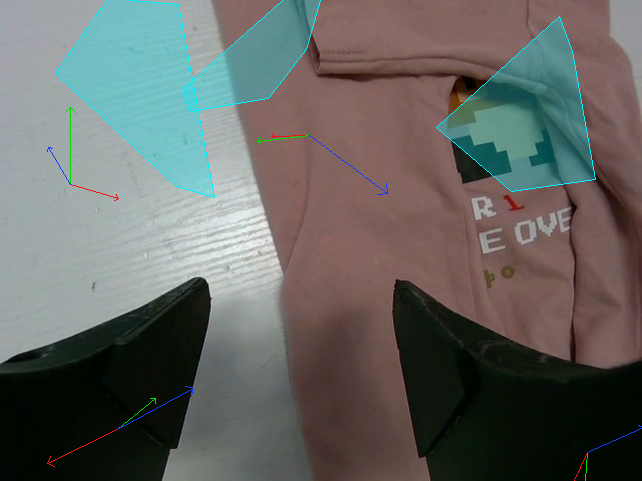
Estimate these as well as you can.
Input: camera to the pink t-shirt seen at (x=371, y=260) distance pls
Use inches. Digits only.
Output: 8.4
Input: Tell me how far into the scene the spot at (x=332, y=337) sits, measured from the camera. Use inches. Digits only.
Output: 8.1
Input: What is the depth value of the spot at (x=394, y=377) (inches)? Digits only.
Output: 8.2
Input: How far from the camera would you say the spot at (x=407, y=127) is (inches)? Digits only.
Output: 8.8
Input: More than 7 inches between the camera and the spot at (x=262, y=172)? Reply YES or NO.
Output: YES.
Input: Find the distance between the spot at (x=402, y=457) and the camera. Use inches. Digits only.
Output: 8.0
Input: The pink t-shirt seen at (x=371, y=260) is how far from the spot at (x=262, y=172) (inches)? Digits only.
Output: 3.0
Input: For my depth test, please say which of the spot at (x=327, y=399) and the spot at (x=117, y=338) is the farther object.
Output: spot at (x=327, y=399)
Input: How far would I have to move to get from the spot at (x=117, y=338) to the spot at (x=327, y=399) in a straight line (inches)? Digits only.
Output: 5.5
